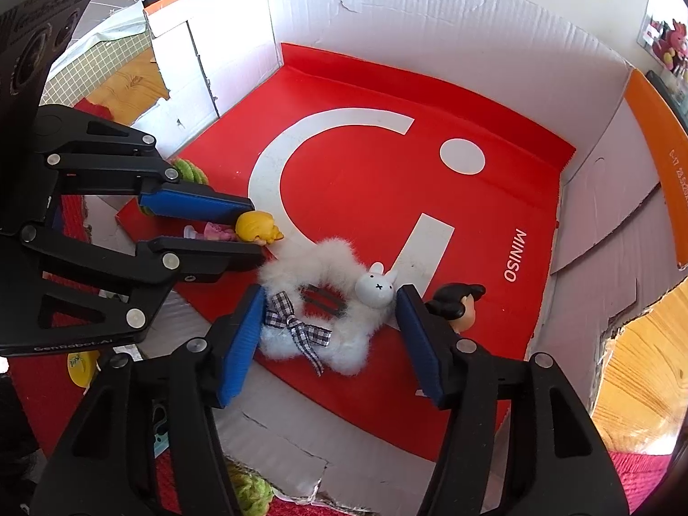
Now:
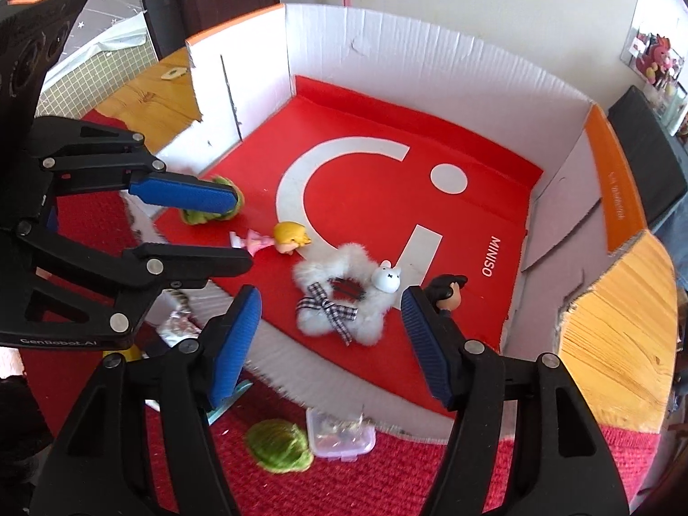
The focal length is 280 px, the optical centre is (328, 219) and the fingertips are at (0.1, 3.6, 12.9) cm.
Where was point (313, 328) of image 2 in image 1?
[277, 351]
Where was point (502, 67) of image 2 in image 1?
[522, 19]
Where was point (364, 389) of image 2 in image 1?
[338, 433]
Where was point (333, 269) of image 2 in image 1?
[306, 273]
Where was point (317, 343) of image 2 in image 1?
[283, 369]
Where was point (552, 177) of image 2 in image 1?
[586, 156]
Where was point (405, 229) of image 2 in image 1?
[406, 220]
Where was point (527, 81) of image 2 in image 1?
[555, 35]
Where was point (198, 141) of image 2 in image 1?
[167, 120]
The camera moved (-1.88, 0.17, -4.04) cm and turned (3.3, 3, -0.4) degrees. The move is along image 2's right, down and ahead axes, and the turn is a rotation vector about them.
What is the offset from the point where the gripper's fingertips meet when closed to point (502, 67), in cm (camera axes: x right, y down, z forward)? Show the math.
Same point in image 1: (522, 19)
Lens distortion: too large to triangulate
Estimated depth ≈ 15.4 cm
Right of the camera ≈ 12.7 cm
Down from the camera ≈ -11.1 cm
Offset = (right, down, depth) − fingertips = (12.7, -11.1, 15.4) − (0.1, 3.6, 12.9) = (12.6, -14.7, 2.5) cm
Between the fingers? no
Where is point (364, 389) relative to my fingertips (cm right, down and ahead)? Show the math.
Same point in image 1: (338, 433)
Lens distortion: too large to triangulate
Estimated depth ≈ 11.8 cm
Right of the camera ≈ 1.8 cm
Down from the camera ≈ 8.4 cm
Offset = (right, down, depth) − fingertips = (1.8, 8.4, 11.8) − (0.1, 3.6, 12.9) = (1.7, 4.8, -1.1) cm
Between the fingers? no
